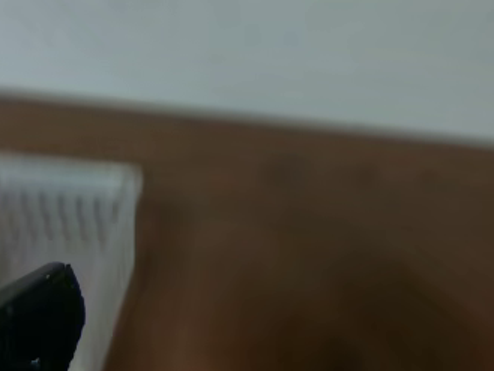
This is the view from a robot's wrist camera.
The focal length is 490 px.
sideways offset the white basket seen at (26, 211) vs gripper
Give it in inches.
=> 8.3 left
Along the approach direction, how far must the gripper still advance to reach the white basket seen at (26, 211) in inches? Digits only.
=> 9.2
